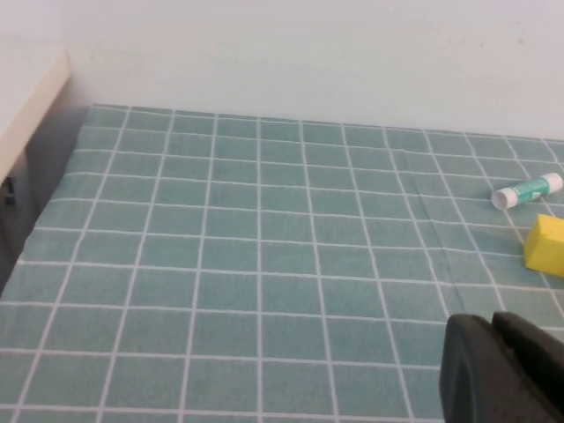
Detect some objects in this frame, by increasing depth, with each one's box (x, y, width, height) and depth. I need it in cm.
1. yellow block: [524, 215, 40, 62]; 43.6 cm
2. green and white tube: [491, 173, 73, 37]; 50.5 cm

